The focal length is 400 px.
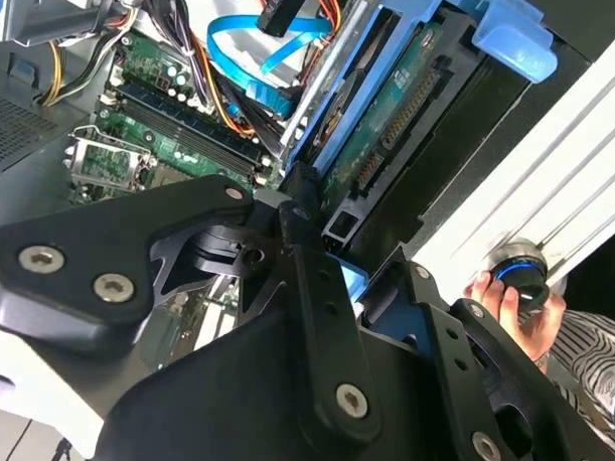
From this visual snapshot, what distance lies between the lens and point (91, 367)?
0.063 metres

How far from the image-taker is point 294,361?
0.233 feet

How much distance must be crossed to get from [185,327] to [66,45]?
0.960 feet

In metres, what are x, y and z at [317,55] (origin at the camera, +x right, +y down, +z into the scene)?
(0.007, -0.120, 0.273)

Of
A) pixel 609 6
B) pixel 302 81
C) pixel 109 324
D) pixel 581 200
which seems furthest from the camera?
pixel 581 200

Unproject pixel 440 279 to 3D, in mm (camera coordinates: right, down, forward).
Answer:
(162, 60, 486)

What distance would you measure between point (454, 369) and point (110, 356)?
6.4 centimetres

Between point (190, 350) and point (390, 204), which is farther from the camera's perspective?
point (190, 350)

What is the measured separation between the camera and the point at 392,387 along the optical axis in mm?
78

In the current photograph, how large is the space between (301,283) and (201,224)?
0.029m

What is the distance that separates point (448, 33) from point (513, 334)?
0.410 metres

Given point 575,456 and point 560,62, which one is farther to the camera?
point 560,62

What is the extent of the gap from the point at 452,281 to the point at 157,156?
364 millimetres

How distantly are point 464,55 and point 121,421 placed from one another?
0.352 feet

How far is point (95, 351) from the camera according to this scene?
0.064 meters

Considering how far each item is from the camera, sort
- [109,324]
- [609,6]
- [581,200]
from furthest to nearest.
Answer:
[581,200] → [609,6] → [109,324]

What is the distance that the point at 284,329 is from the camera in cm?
7.9

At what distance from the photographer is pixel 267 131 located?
304 mm

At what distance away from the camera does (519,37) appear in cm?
9.2

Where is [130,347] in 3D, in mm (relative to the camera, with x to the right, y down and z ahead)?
(-30, 20, 68)

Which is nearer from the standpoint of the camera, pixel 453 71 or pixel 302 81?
pixel 453 71

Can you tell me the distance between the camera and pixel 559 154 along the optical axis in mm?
391

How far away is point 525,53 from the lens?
93 mm
